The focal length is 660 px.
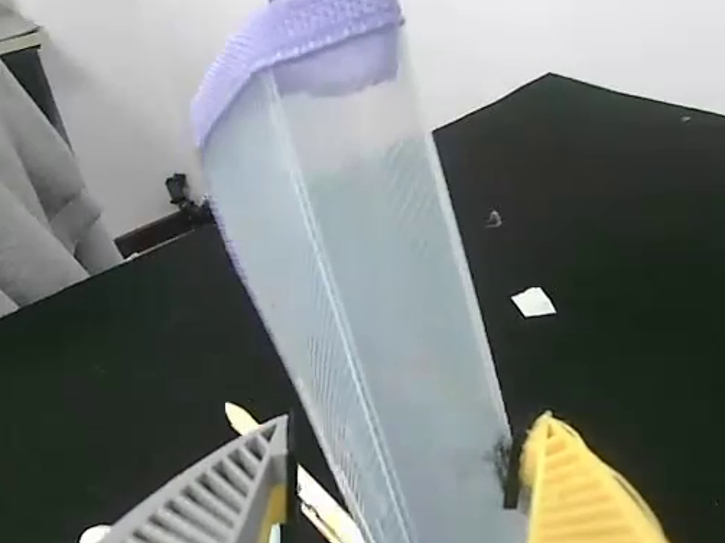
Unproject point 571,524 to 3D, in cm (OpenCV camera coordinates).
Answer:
(3.1, 3.8, 10.0)

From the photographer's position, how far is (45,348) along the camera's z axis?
455 millimetres

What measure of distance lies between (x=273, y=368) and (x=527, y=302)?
0.182 m

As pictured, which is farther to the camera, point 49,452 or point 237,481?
point 49,452

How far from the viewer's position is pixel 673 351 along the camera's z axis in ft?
1.385

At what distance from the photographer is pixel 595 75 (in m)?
0.775

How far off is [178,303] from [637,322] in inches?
12.70

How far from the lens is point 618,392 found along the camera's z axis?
39.6 centimetres

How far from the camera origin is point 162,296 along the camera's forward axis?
496 millimetres

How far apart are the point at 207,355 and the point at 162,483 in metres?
0.102

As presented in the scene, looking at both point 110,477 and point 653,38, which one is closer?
point 110,477

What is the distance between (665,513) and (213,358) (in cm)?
27.6

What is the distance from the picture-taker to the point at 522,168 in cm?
61.9

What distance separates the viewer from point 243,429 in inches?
15.08

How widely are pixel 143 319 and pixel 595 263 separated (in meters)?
0.337

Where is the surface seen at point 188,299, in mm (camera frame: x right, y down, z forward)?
(-132, 21, 490)

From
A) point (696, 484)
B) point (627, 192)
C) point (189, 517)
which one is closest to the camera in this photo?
point (189, 517)

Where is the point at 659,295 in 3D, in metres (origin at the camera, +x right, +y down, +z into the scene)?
(0.204, 0.017, 0.466)

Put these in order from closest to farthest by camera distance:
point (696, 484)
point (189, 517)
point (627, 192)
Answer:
point (189, 517) → point (696, 484) → point (627, 192)

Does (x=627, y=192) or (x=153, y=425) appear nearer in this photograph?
(x=153, y=425)

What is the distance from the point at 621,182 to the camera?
58.9cm

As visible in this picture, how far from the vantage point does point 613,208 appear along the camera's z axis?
0.557 metres

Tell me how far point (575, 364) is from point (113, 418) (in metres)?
0.288
